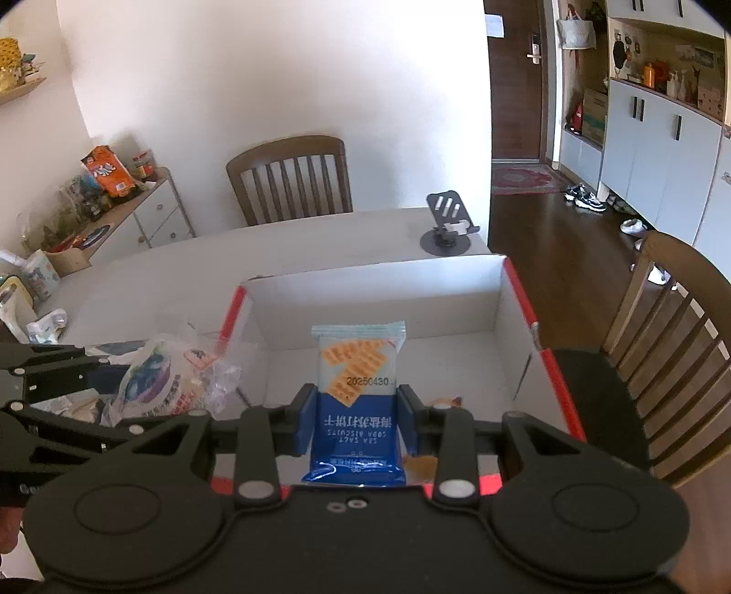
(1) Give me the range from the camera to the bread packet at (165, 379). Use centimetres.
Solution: 15.0 cm
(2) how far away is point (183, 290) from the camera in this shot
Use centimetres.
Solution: 55.3 cm
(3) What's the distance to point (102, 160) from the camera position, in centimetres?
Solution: 87.5 cm
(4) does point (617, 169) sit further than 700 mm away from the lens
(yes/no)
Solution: Yes
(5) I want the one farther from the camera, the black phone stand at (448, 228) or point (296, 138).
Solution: Point (296, 138)
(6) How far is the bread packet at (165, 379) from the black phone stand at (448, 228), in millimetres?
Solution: 427 mm
